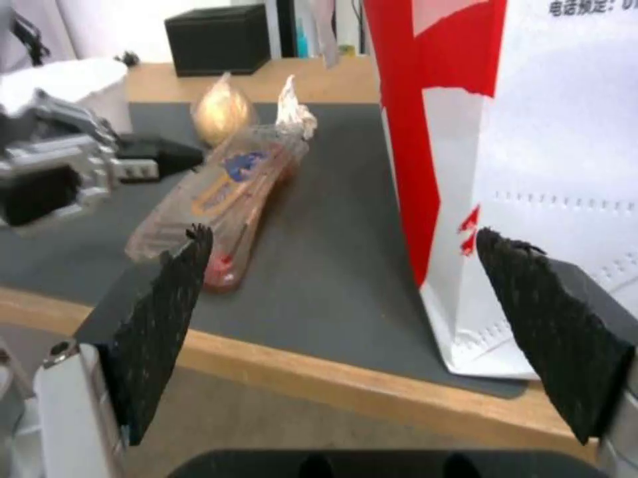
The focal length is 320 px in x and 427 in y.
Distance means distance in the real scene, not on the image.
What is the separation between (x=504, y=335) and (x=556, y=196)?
2.67 inches

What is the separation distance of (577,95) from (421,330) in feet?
0.470

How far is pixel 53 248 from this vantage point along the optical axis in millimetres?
343

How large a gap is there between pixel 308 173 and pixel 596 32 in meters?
0.303

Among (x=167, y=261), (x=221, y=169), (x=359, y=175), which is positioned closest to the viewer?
(x=167, y=261)

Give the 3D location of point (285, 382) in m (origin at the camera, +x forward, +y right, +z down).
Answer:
(0.235, -0.025, 0.079)

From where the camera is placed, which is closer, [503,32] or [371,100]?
[503,32]

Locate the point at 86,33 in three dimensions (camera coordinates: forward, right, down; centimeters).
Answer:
(92.6, -67.2, -44.1)

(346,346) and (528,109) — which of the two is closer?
(528,109)

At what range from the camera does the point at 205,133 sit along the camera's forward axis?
456 mm

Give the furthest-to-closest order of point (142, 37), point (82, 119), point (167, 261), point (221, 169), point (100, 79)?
point (142, 37) → point (100, 79) → point (221, 169) → point (82, 119) → point (167, 261)

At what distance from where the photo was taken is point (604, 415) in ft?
0.247

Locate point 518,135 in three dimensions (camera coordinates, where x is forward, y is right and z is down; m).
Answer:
(0.153, 0.095, -0.036)

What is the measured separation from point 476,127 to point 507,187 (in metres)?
0.028

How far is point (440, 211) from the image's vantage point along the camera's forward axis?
0.190 meters

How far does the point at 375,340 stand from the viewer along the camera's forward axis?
0.782 feet

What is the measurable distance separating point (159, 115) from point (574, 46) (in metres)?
0.615

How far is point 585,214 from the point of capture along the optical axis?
15.7 centimetres

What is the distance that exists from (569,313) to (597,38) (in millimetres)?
103

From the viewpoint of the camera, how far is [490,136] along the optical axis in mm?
157

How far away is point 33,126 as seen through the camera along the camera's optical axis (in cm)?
20.9

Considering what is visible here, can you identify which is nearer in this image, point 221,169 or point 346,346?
point 346,346

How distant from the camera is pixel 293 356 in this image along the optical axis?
0.238 metres
